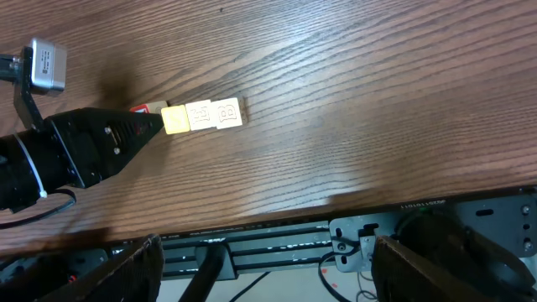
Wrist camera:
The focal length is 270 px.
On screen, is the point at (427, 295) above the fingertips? No
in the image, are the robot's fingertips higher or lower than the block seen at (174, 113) Lower
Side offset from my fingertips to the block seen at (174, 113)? Left: 10.5 cm
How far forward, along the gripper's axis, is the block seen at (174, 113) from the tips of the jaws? Roughly 22.2 cm
